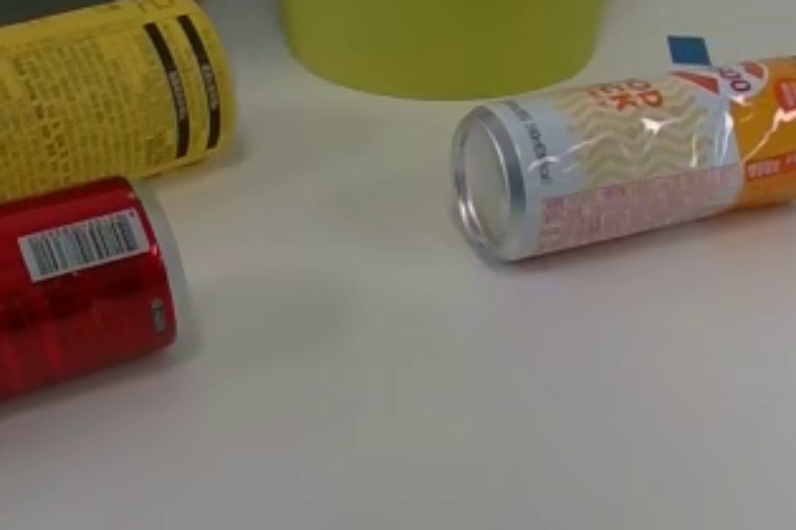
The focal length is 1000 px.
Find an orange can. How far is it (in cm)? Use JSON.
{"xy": [648, 155], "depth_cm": 32.3}
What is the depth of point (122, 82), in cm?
34.4
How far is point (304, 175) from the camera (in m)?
0.39
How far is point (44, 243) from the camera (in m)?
0.26
